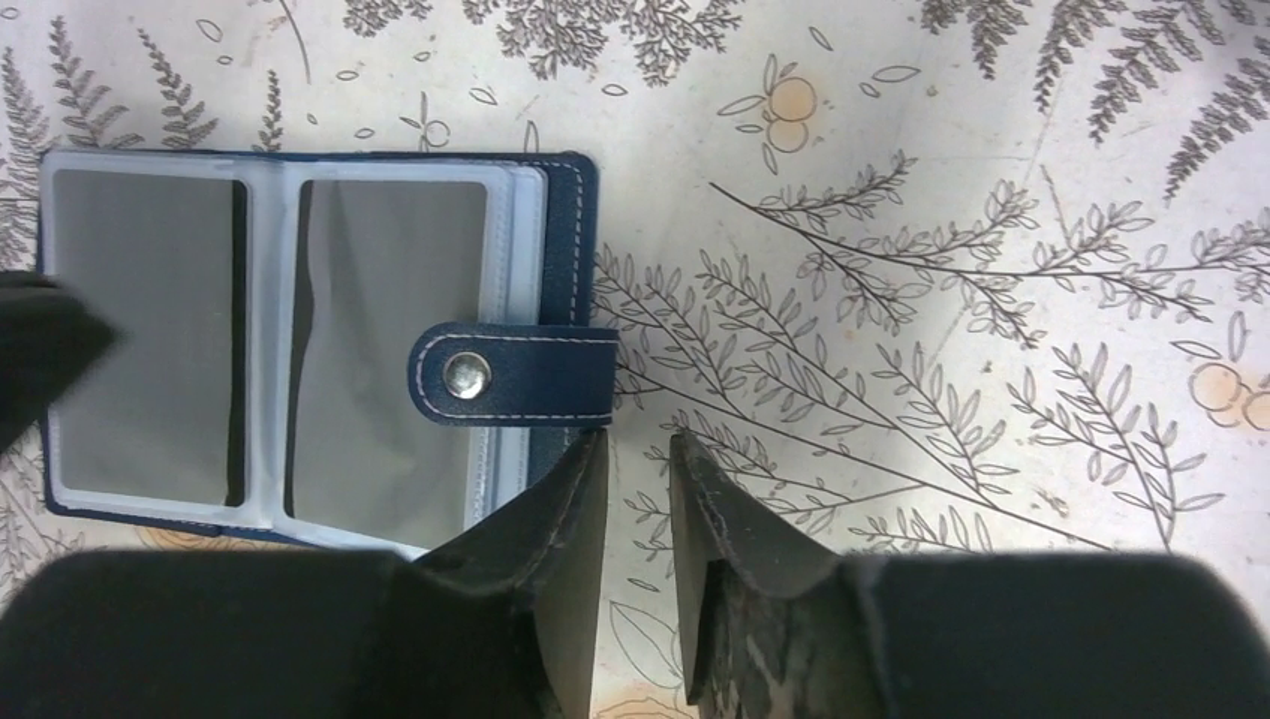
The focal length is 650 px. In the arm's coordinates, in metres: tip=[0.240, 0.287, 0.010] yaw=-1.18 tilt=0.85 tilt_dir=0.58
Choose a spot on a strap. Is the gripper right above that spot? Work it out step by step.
Strap: at (500, 375)
Spot straight below the gripper: (642, 442)
Offset right in the image ≈ -0.024 m
Offset up in the image ≈ 0.018 m
Image right, in the arm's axes = (cos(yaw), sin(yaw)) = (cos(-1.18), sin(-1.18)) = (0.381, -0.925)
Image up, in the arm's axes = (-sin(yaw), cos(yaw)) = (0.925, 0.381)
Move = offset right × image right + offset up × image up = -0.024 × (0.381, -0.925) + 0.018 × (0.925, 0.381) = (0.008, 0.029) m
Target = tip + move = (0.240, 0.287) + (0.008, 0.029) = (0.248, 0.316) m
Length of the move = √(0.008² + 0.029²) = 0.030 m
Lined up (within 0.02 m)? 0.030 ≥ 0.02, so no
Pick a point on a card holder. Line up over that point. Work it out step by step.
Card holder: at (279, 270)
Spot straight below the gripper: (642, 442)
Offset right in the image ≈ -0.089 m
Offset up in the image ≈ 0.042 m
Image right, in the arm's axes = (cos(yaw), sin(yaw)) = (cos(-1.18), sin(-1.18)) = (0.381, -0.925)
Image up, in the arm's axes = (-sin(yaw), cos(yaw)) = (0.925, 0.381)
Move = offset right × image right + offset up × image up = -0.089 × (0.381, -0.925) + 0.042 × (0.925, 0.381) = (0.005, 0.098) m
Target = tip + move = (0.240, 0.287) + (0.005, 0.098) = (0.245, 0.385) m
Length of the move = √(0.005² + 0.098²) = 0.098 m
Lined up already (within 0.02 m)? 0.098 ≥ 0.02, so no
